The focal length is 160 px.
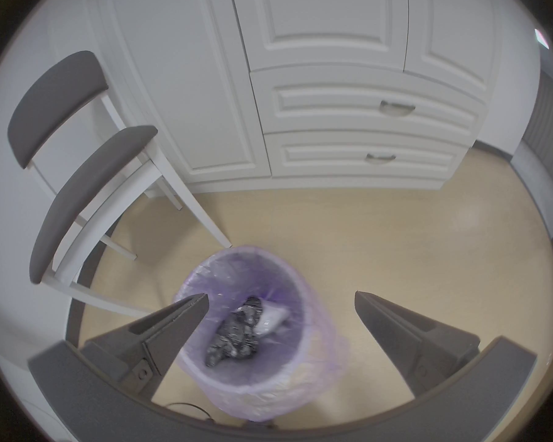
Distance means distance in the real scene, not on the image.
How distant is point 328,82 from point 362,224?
0.458 m

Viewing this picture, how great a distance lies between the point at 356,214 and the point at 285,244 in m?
0.285

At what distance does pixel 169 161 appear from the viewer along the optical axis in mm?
560

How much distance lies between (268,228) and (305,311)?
15.46 inches

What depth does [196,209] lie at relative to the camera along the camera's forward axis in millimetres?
369

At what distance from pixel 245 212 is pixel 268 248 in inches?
7.40

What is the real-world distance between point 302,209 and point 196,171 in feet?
1.536

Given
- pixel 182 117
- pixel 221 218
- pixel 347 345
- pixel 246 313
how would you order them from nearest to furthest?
pixel 246 313 < pixel 347 345 < pixel 182 117 < pixel 221 218

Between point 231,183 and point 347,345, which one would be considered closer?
point 347,345

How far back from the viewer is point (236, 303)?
0.299 metres

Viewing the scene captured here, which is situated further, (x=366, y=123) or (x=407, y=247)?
(x=407, y=247)

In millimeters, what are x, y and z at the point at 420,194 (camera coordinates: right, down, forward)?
(638, -111, 543)

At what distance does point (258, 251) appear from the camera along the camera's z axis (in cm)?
26.5

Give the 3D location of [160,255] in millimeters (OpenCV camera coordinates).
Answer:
(-496, 147, 577)

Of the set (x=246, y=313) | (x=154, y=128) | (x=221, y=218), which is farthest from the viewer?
(x=221, y=218)

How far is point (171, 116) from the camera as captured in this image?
400mm

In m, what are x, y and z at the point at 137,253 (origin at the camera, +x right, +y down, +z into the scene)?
(-0.659, 0.159, 0.597)

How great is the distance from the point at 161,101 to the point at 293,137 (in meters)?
0.444

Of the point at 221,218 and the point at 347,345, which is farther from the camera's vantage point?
the point at 221,218

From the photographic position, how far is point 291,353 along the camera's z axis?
0.585 ft

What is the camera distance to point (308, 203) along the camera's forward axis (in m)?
0.616

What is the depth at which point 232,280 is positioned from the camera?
0.947ft

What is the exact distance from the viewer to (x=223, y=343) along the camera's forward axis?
0.234m
